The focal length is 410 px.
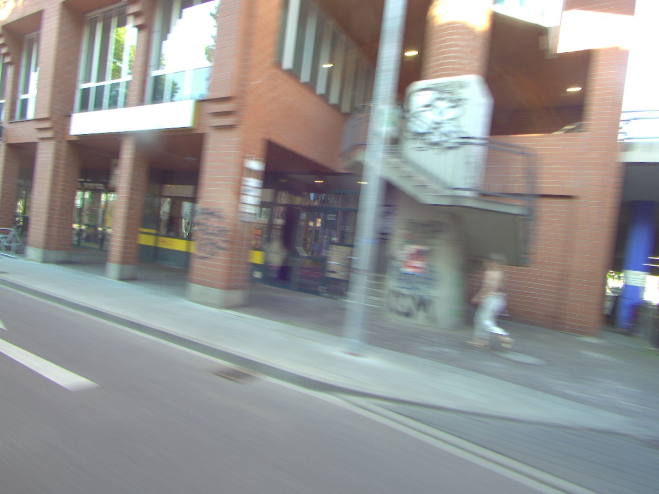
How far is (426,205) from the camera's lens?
7.72 m

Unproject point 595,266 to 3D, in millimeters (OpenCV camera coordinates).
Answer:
(6862, 480, 10603)

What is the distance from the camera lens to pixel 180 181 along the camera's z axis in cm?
1544

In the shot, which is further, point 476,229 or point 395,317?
point 395,317

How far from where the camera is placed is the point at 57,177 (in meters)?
12.2

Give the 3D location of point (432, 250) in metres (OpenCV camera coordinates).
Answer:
(2.21, 0.09, 8.80)

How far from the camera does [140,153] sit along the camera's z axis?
1068 cm

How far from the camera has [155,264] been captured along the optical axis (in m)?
15.2

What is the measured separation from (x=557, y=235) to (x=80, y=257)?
16.0m

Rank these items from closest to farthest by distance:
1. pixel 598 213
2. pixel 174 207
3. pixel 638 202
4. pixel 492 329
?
pixel 492 329 → pixel 598 213 → pixel 638 202 → pixel 174 207

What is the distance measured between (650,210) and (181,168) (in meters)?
15.6

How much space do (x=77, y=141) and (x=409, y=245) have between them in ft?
33.3

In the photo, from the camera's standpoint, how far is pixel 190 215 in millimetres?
17076

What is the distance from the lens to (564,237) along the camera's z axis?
11.1 m

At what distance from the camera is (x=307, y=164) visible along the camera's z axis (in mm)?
11126

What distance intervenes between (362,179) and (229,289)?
5672 millimetres

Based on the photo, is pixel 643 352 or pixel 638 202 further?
pixel 638 202

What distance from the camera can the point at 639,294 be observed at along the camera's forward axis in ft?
43.1

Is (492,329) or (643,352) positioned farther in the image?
(643,352)

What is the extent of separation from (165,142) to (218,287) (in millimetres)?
4619

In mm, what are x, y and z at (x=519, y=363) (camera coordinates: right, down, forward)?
(3087, 1832, 6629)

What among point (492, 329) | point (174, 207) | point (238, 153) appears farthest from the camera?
point (174, 207)

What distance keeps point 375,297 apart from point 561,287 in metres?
5.16
